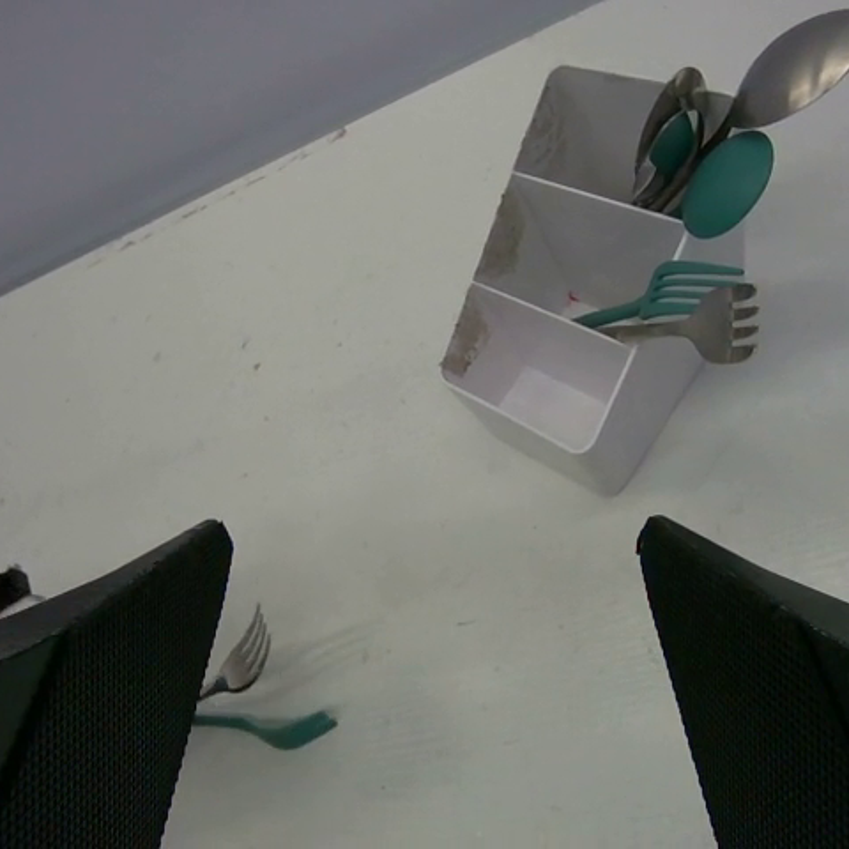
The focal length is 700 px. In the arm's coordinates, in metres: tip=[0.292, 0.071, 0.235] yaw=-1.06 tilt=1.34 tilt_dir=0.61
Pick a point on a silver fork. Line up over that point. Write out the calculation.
Silver fork: at (713, 328)
Spot straight below the gripper: (635, 655)
Error right in the picture ≈ 0.062 m
Error up in the picture ≈ 0.089 m
Picture right, in the arm's axes = (cos(yaw), sin(yaw)) = (cos(-1.06), sin(-1.06)) = (0.489, -0.872)
Picture up, in the arm's axes = (-sin(yaw), cos(yaw)) = (0.872, 0.489)
Move = error right × picture right + error up × picture up = 0.062 × (0.489, -0.872) + 0.089 × (0.872, 0.489) = (0.108, -0.011) m
Goal = tip + move = (0.292, 0.071) + (0.108, -0.011) = (0.400, 0.060) m
Distance to move = √(0.108² + (-0.011)²) = 0.109 m
Already lined up (within 0.02 m)? 0.109 ≥ 0.02, so no
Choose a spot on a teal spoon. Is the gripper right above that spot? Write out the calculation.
Teal spoon: at (729, 181)
Spot straight below the gripper: (635, 655)
Error right in the picture ≈ 0.078 m
Error up in the picture ≈ 0.145 m
Picture right, in the arm's axes = (cos(yaw), sin(yaw)) = (cos(-1.06), sin(-1.06)) = (0.489, -0.872)
Picture up, in the arm's axes = (-sin(yaw), cos(yaw)) = (0.872, 0.489)
Move = error right × picture right + error up × picture up = 0.078 × (0.489, -0.872) + 0.145 × (0.872, 0.489) = (0.165, 0.003) m
Goal = tip + move = (0.292, 0.071) + (0.165, 0.003) = (0.457, 0.074) m
Distance to move = √(0.165² + 0.003²) = 0.165 m
Lined up (within 0.02 m)? 0.165 ≥ 0.02, so no
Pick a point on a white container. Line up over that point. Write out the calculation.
White container: at (579, 398)
Spot straight below the gripper: (635, 655)
Error right in the picture ≈ -0.014 m
Error up in the picture ≈ 0.140 m
Picture right, in the arm's axes = (cos(yaw), sin(yaw)) = (cos(-1.06), sin(-1.06)) = (0.489, -0.872)
Picture up, in the arm's axes = (-sin(yaw), cos(yaw)) = (0.872, 0.489)
Move = error right × picture right + error up × picture up = -0.014 × (0.489, -0.872) + 0.140 × (0.872, 0.489) = (0.115, 0.081) m
Goal = tip + move = (0.292, 0.071) + (0.115, 0.081) = (0.407, 0.152) m
Distance to move = √(0.115² + 0.081²) = 0.141 m
Already lined up (within 0.02 m)? 0.141 ≥ 0.02, so no
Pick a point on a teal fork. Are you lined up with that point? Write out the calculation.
Teal fork: at (673, 292)
Spot straight below the gripper: (635, 655)
Error right in the picture ≈ 0.050 m
Error up in the picture ≈ 0.115 m
Picture right, in the arm's axes = (cos(yaw), sin(yaw)) = (cos(-1.06), sin(-1.06)) = (0.489, -0.872)
Picture up, in the arm's axes = (-sin(yaw), cos(yaw)) = (0.872, 0.489)
Move = error right × picture right + error up × picture up = 0.050 × (0.489, -0.872) + 0.115 × (0.872, 0.489) = (0.125, 0.013) m
Goal = tip + move = (0.292, 0.071) + (0.125, 0.013) = (0.417, 0.084) m
Distance to move = √(0.125² + 0.013²) = 0.126 m
Lined up (within 0.02 m)? 0.126 ≥ 0.02, so no
